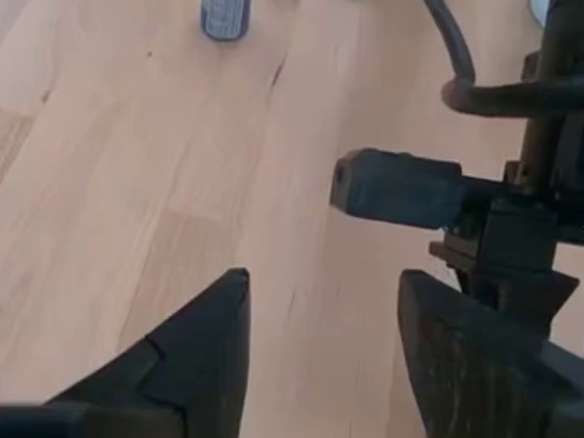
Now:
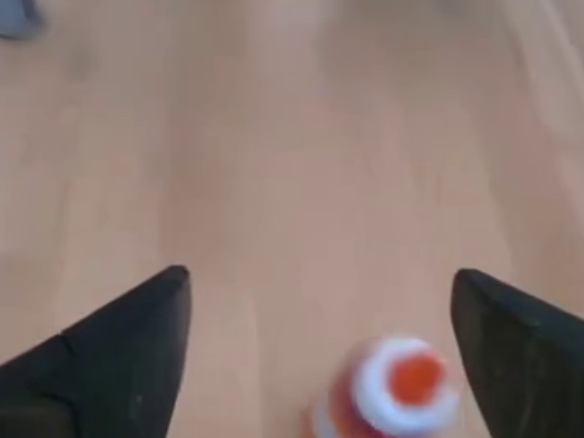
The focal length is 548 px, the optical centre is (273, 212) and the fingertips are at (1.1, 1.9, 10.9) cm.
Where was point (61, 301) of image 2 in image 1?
[239, 259]
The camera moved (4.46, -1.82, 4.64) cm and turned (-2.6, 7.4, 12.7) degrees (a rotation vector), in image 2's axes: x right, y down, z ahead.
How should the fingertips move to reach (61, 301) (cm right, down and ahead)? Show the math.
Match in image 1: (239, 259)
Lens distortion: small
Without the rotation = (239, 259) rotated by (2.6, -7.4, -12.7) degrees = (176, 249)
Shift in x = 176 - 61 = 115 px
Pixels from centre = 176 - 273 = -97 px
Depth = (focal length * move right - pixels from centre * move ahead) / shift = (548 * 4.46 - (-97) * 4.64) / 115 = (2444.08 - (-450.08)) / 115 = 2894.16 / 115 = 25.2 cm
Right of the camera = (x - centre x) * depth / focal length = (61 - 273) * 25.2 / 548 = -9.7 cm
Down from the camera = (y - centre y) * depth / focal length = (301 - 212) * 25.2 / 548 = 4.1 cm
Offset = (right, down, depth) - fingertips = (-9.7, 4.1, 25.2) - (1.1, 1.9, 10.9) = (-10.8, 2.2, 14.3) cm
Between the fingers? no
